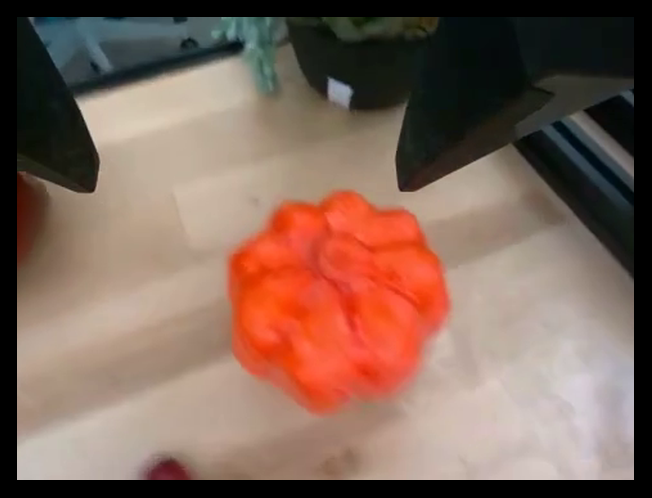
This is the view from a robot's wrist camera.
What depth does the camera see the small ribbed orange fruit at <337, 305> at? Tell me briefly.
Somewhere near 12.6cm.
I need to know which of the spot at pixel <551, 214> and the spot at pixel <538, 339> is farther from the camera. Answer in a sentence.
The spot at pixel <551, 214> is deeper.
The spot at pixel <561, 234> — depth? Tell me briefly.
About 21.2cm from the camera.
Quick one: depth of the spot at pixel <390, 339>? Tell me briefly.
Approximately 12.4cm.
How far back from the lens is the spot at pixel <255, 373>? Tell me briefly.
About 16.9cm.
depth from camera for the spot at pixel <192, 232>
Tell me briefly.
Depth: 20.2cm.
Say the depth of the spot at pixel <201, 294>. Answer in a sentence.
The depth is 18.5cm.
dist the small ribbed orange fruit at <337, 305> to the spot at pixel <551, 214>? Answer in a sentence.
It comes to 14.7cm.
